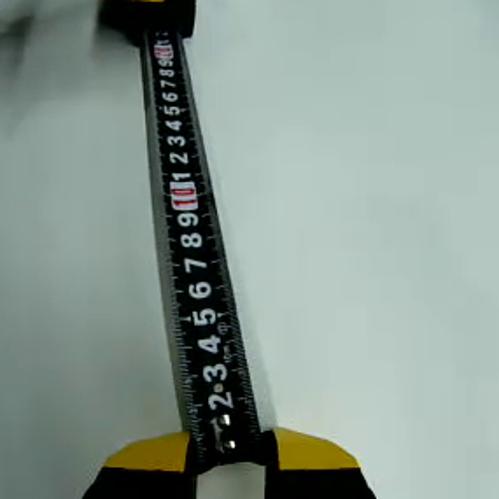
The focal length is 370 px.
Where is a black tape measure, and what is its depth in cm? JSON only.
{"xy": [210, 361], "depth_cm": 11.3}
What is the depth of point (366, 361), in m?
0.134
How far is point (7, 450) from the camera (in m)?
0.121
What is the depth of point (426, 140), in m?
0.168
